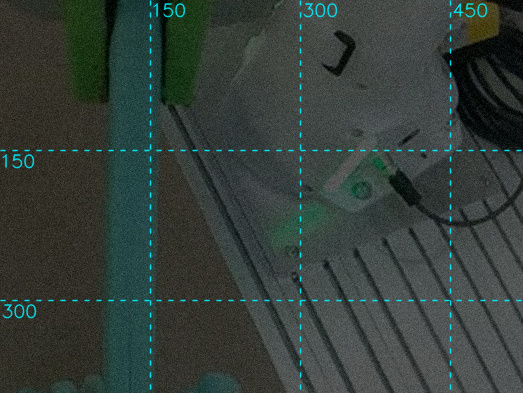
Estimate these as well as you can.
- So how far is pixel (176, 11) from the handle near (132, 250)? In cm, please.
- Approximately 4.7 cm.
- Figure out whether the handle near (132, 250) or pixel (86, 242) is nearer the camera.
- It's the handle near (132, 250).
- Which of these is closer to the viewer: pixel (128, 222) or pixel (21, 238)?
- The nearer one is pixel (128, 222).
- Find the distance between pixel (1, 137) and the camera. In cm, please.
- 40.1 cm from the camera.
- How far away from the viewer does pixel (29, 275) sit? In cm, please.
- About 36.8 cm from the camera.
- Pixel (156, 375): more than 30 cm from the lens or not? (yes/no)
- yes
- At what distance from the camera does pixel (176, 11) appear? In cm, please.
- Close to 12.5 cm.
